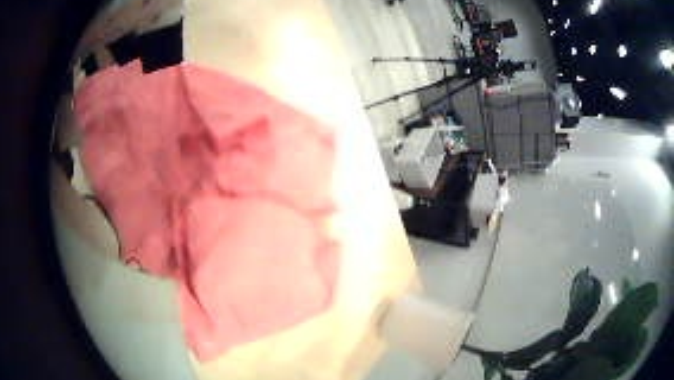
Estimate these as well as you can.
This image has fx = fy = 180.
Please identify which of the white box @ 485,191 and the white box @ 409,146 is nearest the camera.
the white box @ 485,191
